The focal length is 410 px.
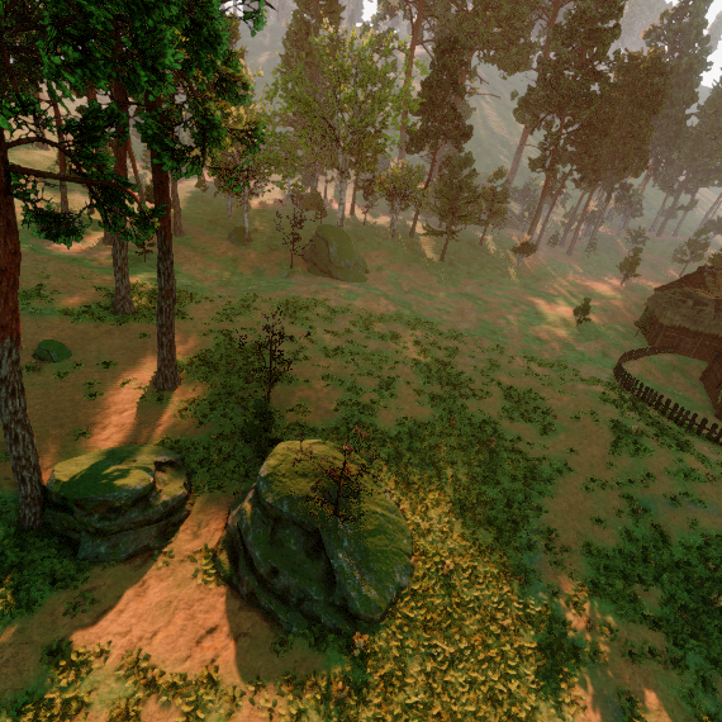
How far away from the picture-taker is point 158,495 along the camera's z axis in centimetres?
1640

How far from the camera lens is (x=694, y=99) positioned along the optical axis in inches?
2608

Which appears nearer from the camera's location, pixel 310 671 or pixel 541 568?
pixel 310 671

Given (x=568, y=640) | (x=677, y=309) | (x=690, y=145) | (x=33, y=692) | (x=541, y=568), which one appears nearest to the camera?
(x=33, y=692)

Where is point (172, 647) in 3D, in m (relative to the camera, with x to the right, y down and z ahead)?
(-5.93, 9.07, 13.45)

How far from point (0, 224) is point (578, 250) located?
8239 centimetres

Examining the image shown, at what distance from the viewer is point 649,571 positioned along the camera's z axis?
1802 centimetres

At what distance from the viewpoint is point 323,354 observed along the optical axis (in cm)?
3054

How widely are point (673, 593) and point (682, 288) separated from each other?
38928mm

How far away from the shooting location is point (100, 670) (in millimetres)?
12603

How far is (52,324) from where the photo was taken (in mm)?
26786

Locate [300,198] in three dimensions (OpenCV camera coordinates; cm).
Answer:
(-936, -2568, 6314)

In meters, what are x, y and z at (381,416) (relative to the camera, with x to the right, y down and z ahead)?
(1.34, 3.38, 25.29)

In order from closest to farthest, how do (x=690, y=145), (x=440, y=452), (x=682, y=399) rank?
(x=440, y=452)
(x=682, y=399)
(x=690, y=145)

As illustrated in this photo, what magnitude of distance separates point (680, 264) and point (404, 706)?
90.4 m

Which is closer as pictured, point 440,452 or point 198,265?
point 440,452

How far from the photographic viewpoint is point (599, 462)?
2396 cm

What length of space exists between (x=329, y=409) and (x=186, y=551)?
1092 centimetres

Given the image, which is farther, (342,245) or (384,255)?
(384,255)

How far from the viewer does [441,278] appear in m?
52.6

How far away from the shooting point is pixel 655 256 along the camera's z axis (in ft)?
248

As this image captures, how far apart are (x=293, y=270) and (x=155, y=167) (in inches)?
1121

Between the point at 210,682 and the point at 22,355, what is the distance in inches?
826
